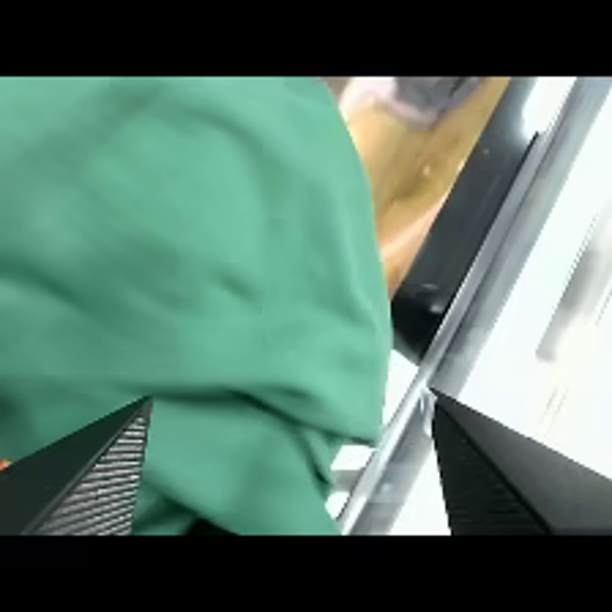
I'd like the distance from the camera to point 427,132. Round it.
41 cm
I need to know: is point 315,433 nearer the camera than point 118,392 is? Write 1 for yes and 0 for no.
0
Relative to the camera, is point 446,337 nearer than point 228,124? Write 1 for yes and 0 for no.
0
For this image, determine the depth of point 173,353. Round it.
33 cm
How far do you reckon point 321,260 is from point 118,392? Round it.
13 cm
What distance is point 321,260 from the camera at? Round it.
37 cm
